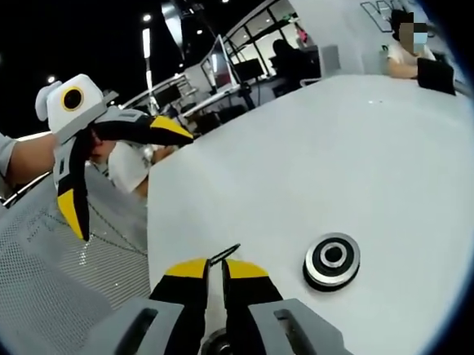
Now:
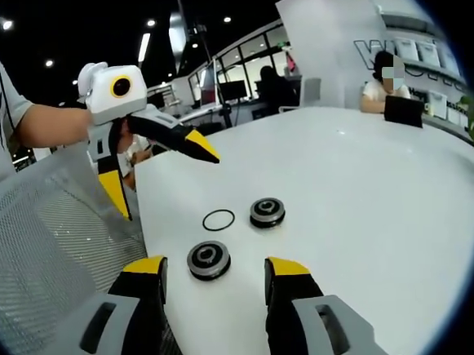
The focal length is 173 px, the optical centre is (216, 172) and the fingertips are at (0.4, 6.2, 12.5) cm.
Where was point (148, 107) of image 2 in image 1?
[109, 109]
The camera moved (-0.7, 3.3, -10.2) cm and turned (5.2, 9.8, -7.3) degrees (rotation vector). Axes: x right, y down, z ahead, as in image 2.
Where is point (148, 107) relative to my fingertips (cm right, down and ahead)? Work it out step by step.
Match in image 1: (109, 109)
Lens distortion: significant, but it mostly cancels in the depth
With the camera's turn undone = (109, 109) rotated by (-5.2, -9.8, 7.3) degrees = (77, 103)
Shift in x = 77 - 148 = -71 px
Pixels from centre = 77 - 216 = -139 px
Depth = (focal length · move right - pixels from centre · move ahead) / shift = (173 · (-0.7) - (-139) · (-10.2)) / (-71) = (-121.1 - 1417.8) / (-71) = -1538.9 / (-71) = 21.7 cm
Right of the camera ≈ -9.6 cm
Down from the camera ≈ -9.1 cm
From the fingertips = (right, down, depth) - fingertips = (-9.6, -9.1, 21.7) - (0.4, 6.2, 12.5) = (-10.0, -15.3, 9.2) cm
Between the fingers? no
